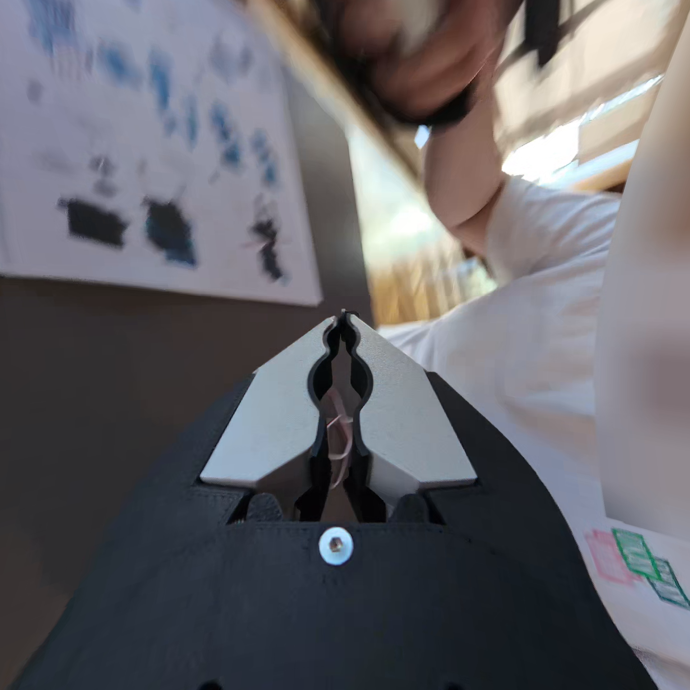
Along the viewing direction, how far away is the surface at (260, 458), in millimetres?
69mm.

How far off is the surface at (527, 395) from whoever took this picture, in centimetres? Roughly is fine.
31cm.

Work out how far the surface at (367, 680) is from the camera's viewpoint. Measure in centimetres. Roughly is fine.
4cm.

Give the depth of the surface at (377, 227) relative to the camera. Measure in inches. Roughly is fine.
117in.

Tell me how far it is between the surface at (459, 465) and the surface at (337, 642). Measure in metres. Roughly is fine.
0.04m.

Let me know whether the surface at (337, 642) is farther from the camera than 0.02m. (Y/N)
Y.

